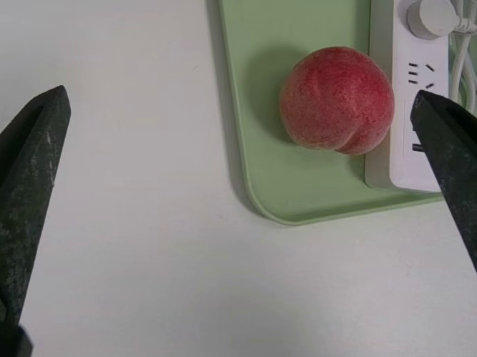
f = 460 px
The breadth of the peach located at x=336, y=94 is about 68 mm.
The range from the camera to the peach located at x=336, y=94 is 274 mm.
